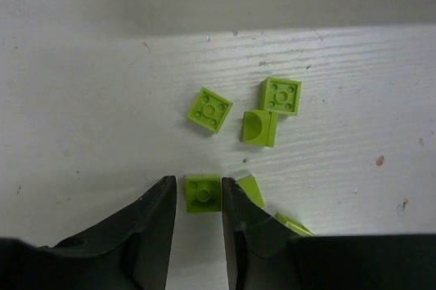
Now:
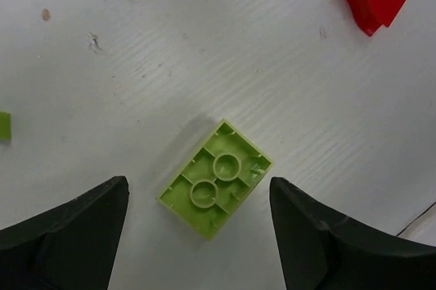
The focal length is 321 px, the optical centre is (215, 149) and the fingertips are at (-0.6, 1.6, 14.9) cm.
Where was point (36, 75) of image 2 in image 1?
[343, 205]
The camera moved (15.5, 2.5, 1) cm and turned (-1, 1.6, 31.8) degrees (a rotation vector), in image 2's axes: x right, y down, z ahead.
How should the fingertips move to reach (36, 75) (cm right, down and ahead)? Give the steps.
Same point in image 1: (343, 205)
Lens distortion: small
With the camera's turn undone = (343, 205) rotated by (1, -1.6, -31.8) degrees = (342, 127)
Parallax in x = 342 - 36 = 306 px
Pixels from centre = 342 - 215 = 127 px
Depth = (focal length · move right - pixels from centre · move ahead) / parallax = (321 · 15.5 - 127 · 1) / 306 = (4975.5 - 127) / 306 = 4848.5 / 306 = 15.8 cm
Right of the camera = (x - centre x) · depth / focal length = (36 - 215) · 15.8 / 321 = -8.8 cm
Down from the camera = (y - centre y) · depth / focal length = (75 - 149) · 15.8 / 321 = -3.6 cm
Offset = (right, down, depth) - fingertips = (-8.8, -3.6, 15.8) - (-0.6, 1.6, 14.9) = (-8.2, -5.2, 0.9) cm
Would the fingertips close on that exact spot? no
